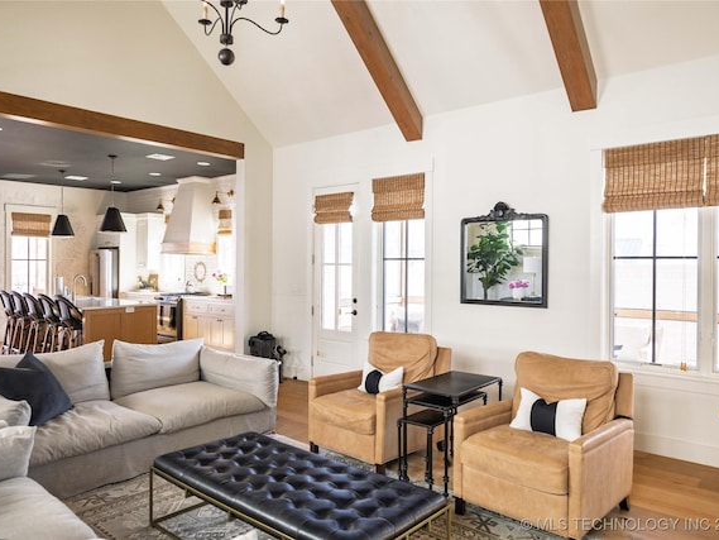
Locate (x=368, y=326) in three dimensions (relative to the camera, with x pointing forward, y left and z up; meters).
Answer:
(5.83, -0.09, -0.61)

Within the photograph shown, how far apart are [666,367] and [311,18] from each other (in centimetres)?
411

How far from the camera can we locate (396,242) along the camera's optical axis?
5.69m

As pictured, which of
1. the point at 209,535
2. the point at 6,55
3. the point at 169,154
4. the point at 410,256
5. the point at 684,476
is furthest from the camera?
the point at 169,154

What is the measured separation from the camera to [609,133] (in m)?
4.23

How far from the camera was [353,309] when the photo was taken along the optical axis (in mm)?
5976

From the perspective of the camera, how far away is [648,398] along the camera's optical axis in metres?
4.13

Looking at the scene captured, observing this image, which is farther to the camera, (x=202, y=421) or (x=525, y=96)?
(x=525, y=96)

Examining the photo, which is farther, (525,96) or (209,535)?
(525,96)

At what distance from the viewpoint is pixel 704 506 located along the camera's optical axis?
10.7 feet

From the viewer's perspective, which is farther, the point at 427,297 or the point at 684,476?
the point at 427,297

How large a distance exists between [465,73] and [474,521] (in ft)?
11.6

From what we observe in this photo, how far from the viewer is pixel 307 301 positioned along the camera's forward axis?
6.41 m

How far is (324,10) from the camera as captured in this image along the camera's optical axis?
4.75m

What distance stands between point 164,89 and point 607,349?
4.85 metres

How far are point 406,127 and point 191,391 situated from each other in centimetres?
312

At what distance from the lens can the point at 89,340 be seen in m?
6.56

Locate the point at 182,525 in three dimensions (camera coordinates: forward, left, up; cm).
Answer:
(292, 96, -139)

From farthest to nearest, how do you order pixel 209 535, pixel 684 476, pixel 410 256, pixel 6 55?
pixel 410 256
pixel 6 55
pixel 684 476
pixel 209 535

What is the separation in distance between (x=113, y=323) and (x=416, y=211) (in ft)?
13.7

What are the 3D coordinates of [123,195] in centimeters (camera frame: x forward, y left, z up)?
(1093, 482, 152)

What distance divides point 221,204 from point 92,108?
13.1ft

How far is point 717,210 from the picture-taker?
3892mm
